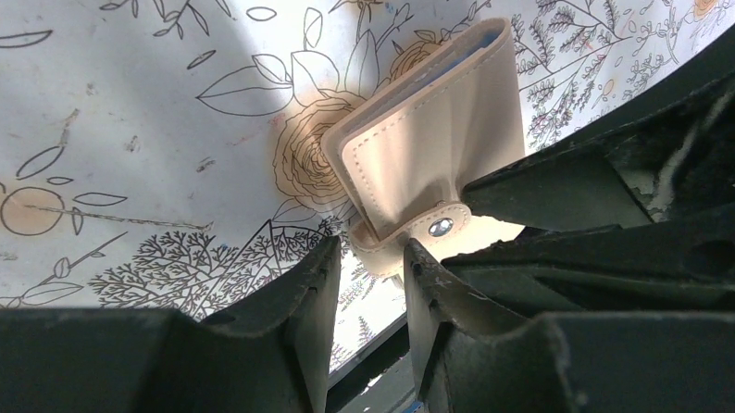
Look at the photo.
left or right the card holder located at [434, 132]: right
